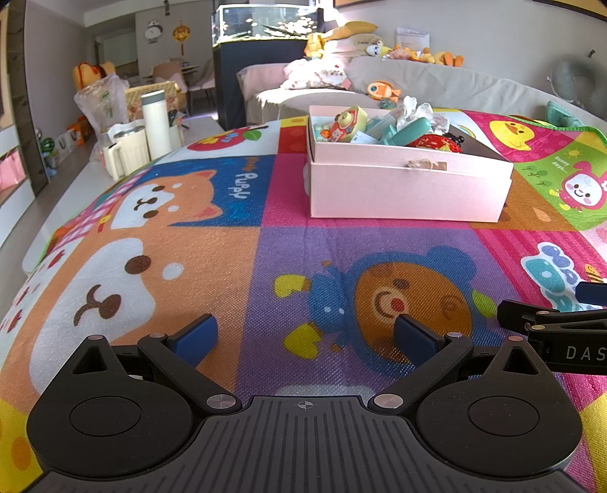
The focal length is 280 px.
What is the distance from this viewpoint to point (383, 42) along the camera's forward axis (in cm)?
153.3

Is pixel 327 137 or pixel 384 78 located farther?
pixel 384 78

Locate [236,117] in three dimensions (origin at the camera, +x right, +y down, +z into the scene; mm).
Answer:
(-557, -1080, 2087)

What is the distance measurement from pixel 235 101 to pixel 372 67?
1.13 m

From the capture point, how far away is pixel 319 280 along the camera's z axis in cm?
18.3

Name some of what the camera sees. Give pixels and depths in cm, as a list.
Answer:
- grey sofa (455, 83): 102.6 cm
- white jug (125, 151): 56.7 cm
- pink box (406, 190): 22.6 cm
- white thermos (156, 123): 58.3 cm
- colourful play mat (151, 247): 20.6 cm

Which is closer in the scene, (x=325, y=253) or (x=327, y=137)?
(x=325, y=253)

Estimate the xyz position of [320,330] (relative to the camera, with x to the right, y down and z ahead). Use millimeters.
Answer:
(8, 44, 152)

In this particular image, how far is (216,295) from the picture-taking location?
6.69 inches

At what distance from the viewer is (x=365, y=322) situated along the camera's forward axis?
15.6 centimetres

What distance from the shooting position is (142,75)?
3.86 meters

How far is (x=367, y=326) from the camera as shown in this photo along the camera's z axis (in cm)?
15.3

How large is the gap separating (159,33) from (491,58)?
536.0 cm

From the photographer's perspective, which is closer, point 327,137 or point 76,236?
point 76,236

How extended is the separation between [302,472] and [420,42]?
1926mm

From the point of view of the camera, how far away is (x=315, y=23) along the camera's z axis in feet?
6.39

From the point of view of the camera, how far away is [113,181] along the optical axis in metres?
0.60

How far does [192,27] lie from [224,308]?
5.72 m
